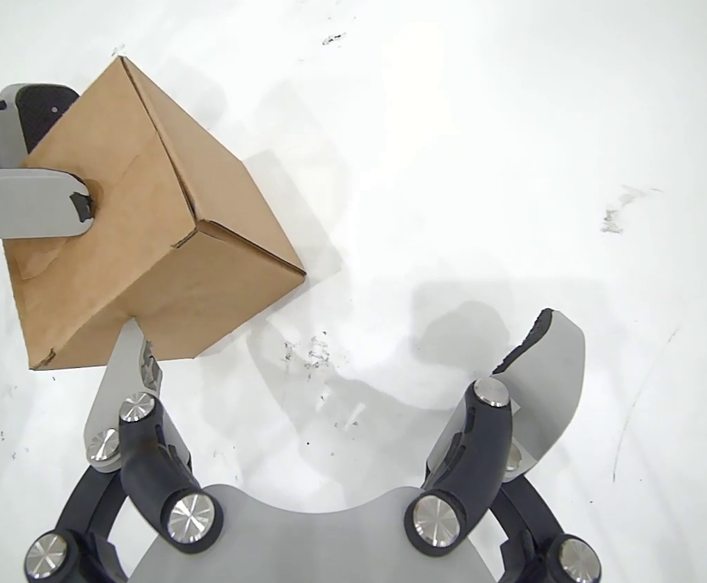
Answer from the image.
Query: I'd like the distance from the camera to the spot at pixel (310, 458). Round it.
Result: about 15 centimetres
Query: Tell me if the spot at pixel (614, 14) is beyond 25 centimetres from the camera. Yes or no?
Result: no
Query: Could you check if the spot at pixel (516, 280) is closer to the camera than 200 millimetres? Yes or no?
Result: yes
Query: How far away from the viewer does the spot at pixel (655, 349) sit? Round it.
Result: about 12 centimetres
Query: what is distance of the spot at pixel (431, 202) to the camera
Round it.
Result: about 15 centimetres
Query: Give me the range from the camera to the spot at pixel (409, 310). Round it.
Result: about 15 centimetres
